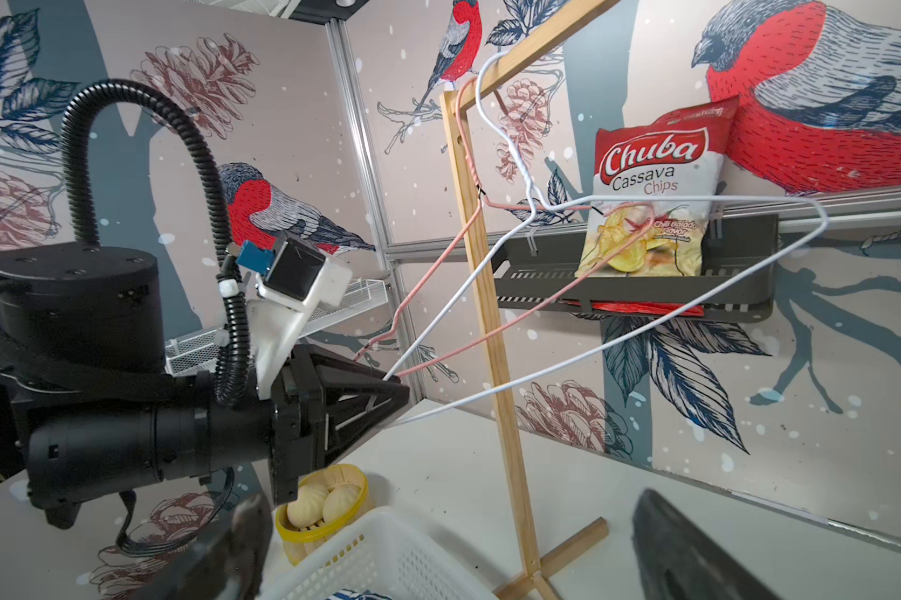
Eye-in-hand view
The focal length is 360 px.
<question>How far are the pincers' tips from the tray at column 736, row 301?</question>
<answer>17.3 in.</answer>
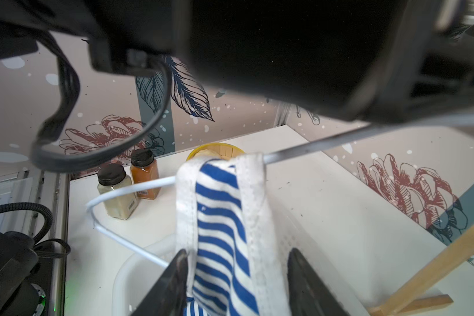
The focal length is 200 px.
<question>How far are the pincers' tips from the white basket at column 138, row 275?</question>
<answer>8.4 in.</answer>
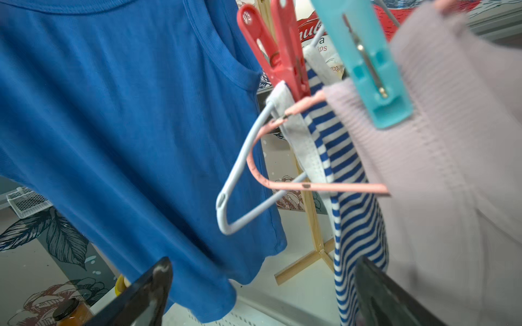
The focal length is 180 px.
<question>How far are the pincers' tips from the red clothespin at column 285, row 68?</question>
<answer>3.9 in.</answer>
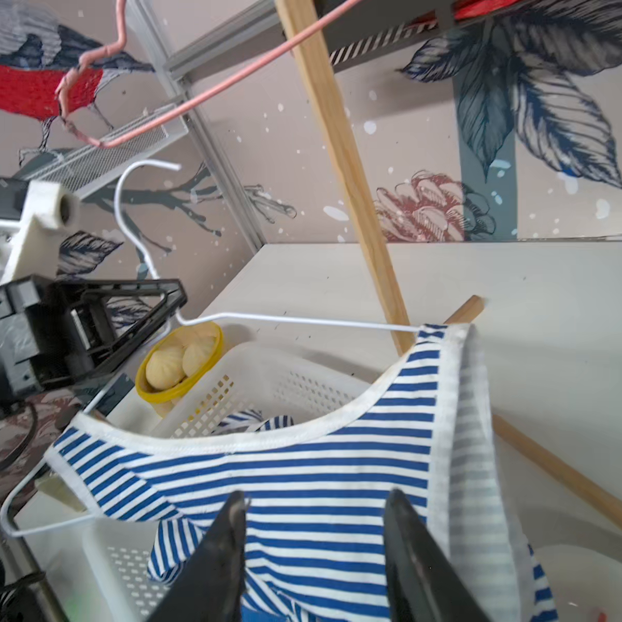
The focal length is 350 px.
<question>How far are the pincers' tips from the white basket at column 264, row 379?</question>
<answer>14.2 in.</answer>
